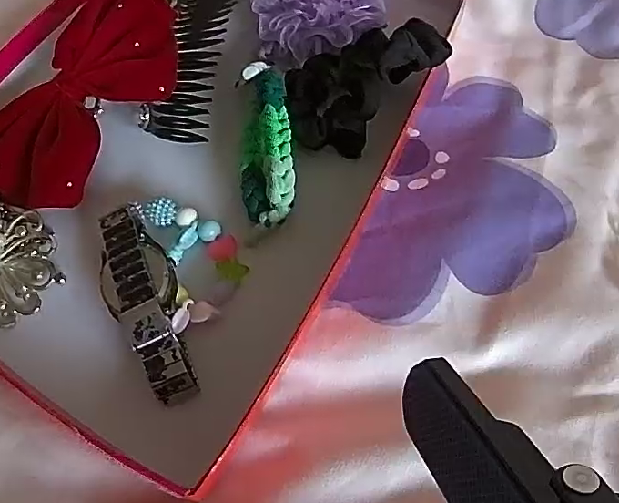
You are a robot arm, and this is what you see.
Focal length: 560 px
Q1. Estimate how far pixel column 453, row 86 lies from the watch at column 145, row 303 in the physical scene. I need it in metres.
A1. 0.188

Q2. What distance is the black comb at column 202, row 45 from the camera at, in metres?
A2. 0.237

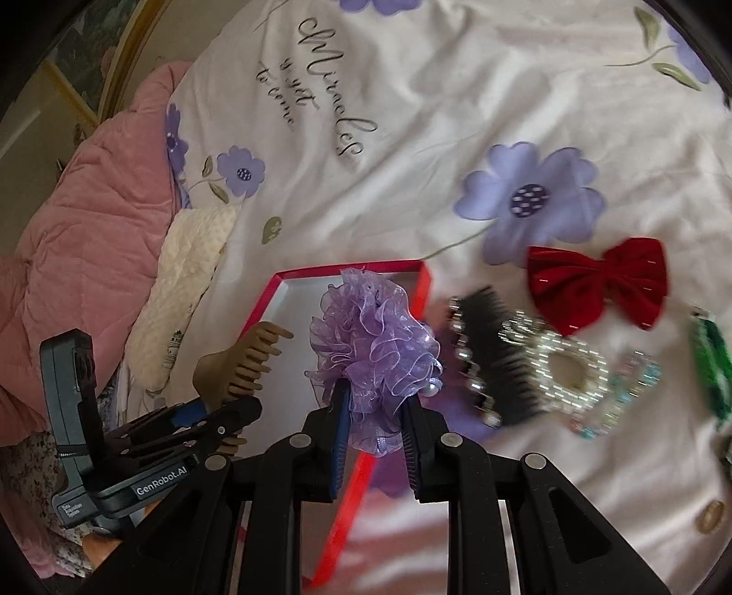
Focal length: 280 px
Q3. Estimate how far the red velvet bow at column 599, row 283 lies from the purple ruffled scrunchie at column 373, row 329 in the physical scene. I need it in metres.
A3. 0.171

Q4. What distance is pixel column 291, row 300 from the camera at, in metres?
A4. 0.345

